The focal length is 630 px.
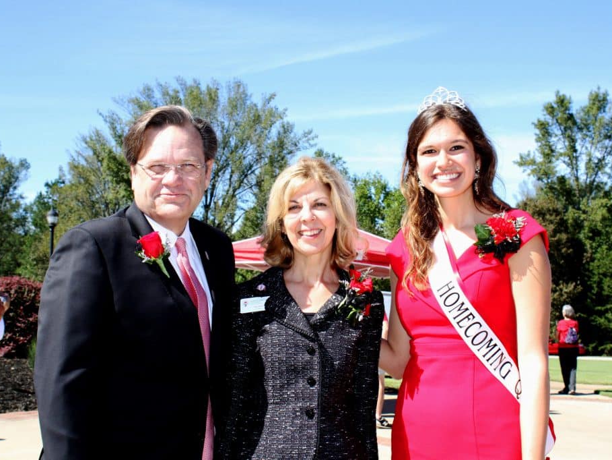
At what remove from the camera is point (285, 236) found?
3092mm

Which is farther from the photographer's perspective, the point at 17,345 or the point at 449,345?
the point at 17,345

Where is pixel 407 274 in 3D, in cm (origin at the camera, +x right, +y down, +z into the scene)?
(45, 20, 282)

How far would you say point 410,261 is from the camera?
2861 mm

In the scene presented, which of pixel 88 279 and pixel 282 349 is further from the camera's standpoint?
pixel 282 349

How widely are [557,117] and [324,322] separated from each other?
43.5m

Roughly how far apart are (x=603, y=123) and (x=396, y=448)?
43.8 metres

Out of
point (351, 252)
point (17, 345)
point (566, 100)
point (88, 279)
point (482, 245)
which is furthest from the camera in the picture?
point (566, 100)

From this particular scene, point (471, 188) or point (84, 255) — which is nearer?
point (84, 255)

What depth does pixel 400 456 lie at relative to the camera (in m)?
2.66

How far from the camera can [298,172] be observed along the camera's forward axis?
2975mm

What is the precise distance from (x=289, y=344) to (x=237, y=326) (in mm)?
259

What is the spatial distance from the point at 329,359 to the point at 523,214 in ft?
3.34

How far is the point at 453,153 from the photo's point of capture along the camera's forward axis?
2.76 m

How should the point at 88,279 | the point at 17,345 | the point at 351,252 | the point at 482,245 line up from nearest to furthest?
the point at 88,279, the point at 482,245, the point at 351,252, the point at 17,345

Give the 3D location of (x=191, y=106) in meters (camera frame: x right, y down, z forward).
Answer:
(-5.52, -5.95, 30.49)

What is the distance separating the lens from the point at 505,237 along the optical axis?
2.55 meters

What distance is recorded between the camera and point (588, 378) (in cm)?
1693

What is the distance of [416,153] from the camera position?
2.94 m

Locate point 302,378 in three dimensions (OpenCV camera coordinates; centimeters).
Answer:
(-1, 62, 266)

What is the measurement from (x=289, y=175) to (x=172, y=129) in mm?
611

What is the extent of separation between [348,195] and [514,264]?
0.85 metres

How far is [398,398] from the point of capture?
2742 mm
